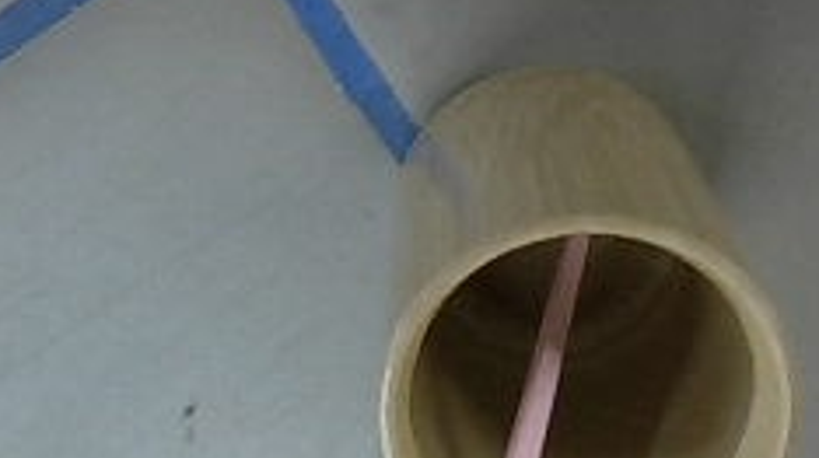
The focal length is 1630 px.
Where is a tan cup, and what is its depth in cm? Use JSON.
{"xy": [670, 438], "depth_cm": 36.2}
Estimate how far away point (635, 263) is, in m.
0.422
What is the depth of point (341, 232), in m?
0.430
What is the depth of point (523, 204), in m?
0.309
